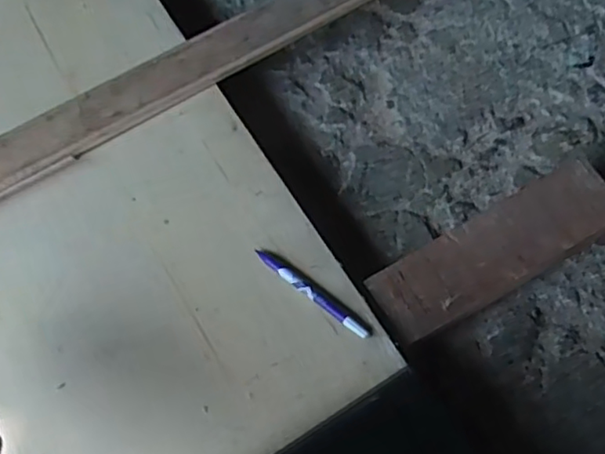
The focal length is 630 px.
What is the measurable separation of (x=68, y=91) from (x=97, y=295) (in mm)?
234

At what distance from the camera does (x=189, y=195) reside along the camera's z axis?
2.036 feet

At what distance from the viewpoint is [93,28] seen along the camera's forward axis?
73.3cm

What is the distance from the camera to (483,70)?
687 millimetres

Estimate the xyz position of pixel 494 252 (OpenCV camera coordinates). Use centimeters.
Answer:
(17.3, 2.3, 54.9)

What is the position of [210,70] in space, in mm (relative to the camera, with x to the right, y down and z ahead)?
(-86, -151, 663)

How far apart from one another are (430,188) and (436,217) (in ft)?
0.11

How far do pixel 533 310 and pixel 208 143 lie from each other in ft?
1.15

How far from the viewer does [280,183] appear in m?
0.61

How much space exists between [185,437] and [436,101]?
421 mm

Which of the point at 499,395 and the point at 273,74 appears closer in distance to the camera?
the point at 499,395

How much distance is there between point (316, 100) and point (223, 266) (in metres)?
0.23

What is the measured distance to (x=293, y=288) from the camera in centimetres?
55.6

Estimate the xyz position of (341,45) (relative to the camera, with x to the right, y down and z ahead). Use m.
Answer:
(0.048, -0.202, 0.741)

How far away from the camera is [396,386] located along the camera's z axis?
1.619 feet

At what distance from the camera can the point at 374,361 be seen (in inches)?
20.41

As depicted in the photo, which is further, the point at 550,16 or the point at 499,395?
the point at 550,16

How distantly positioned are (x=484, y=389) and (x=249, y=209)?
269 mm

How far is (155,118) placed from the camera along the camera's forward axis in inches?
25.90

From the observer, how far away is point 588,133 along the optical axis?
0.63m

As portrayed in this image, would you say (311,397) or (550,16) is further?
(550,16)
